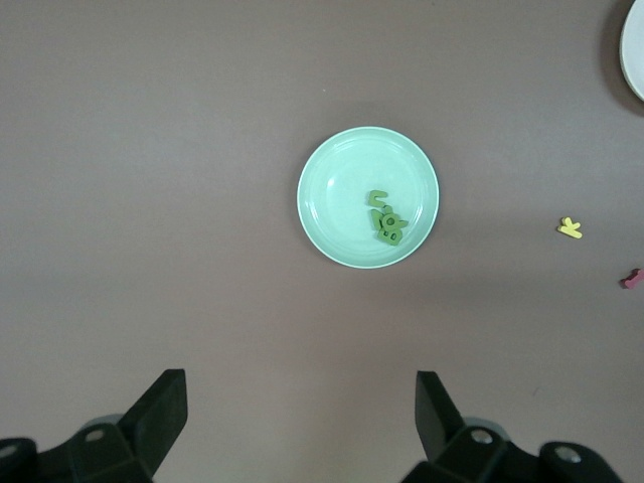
the camera and point <581, 368> more than 90 centimeters apart?
No.

Range to point <585, 119>?
55.3 centimeters.

What's the depth of point <447, 271> in this frame?
59.1 centimeters.

At what distance from the camera does point <329, 69> appear?
54.8 centimeters.

Point <28, 389> — depth?
63.5 centimeters.

